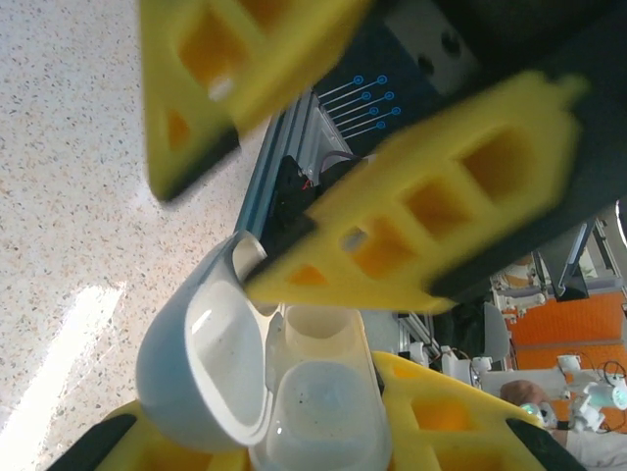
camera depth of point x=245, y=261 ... 8.2 cm.
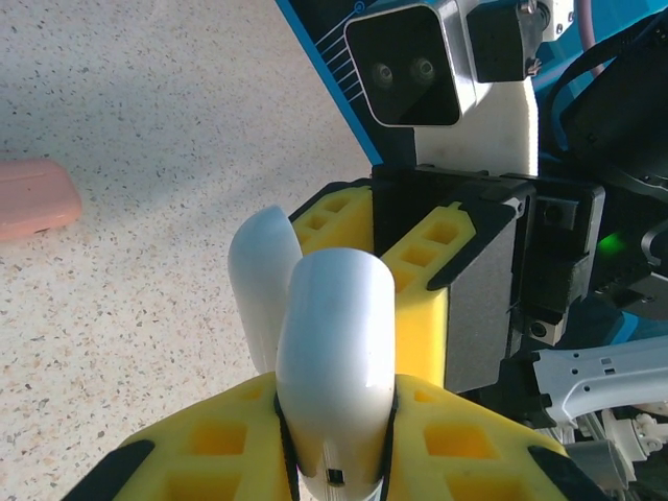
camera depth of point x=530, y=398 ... 41.1 cm.
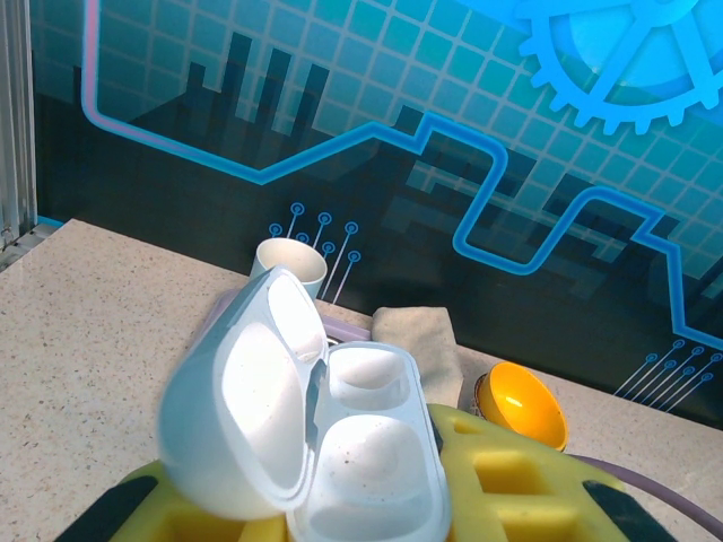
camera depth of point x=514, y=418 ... 53.3 cm.
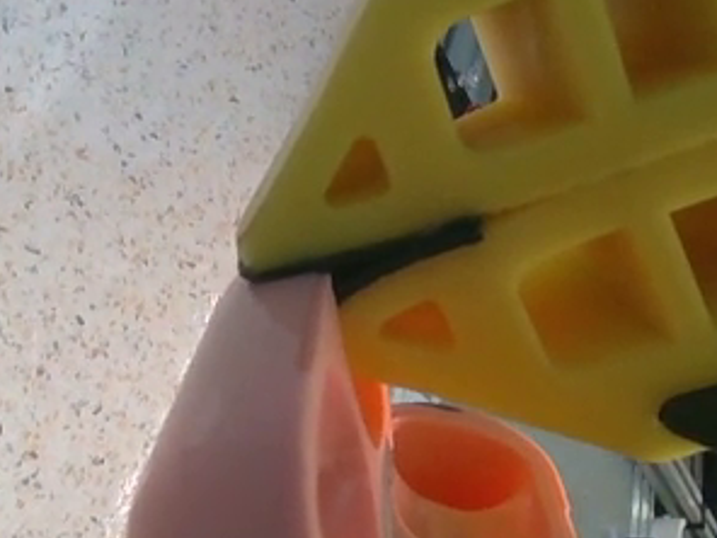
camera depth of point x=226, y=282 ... 39.4 cm.
